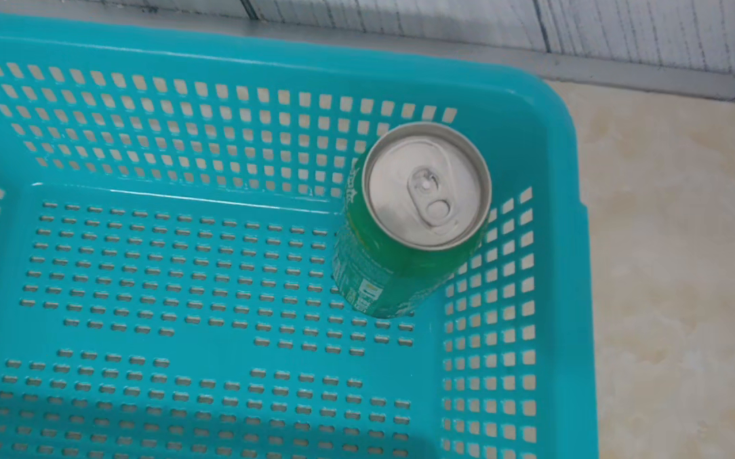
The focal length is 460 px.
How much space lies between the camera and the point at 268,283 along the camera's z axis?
293 mm

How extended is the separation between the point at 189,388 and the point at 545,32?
328 mm

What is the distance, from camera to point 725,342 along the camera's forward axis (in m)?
0.325

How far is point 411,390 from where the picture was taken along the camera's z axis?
0.919 ft

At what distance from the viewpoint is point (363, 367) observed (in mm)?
281

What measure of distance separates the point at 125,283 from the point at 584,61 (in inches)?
14.11

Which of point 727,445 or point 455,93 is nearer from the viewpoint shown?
point 455,93

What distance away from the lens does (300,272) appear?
11.63 inches

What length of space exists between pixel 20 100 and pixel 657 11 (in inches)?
15.37

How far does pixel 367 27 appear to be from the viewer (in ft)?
1.148

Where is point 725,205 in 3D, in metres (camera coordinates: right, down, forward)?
(0.251, -0.013, 0.357)

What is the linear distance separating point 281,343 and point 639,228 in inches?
10.22

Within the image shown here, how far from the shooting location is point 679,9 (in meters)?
0.330

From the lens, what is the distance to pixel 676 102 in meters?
0.377

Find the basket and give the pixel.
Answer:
[171, 35]

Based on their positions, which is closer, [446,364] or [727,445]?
[446,364]

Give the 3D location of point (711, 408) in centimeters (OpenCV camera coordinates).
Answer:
(21.9, 10.9, 30.9)
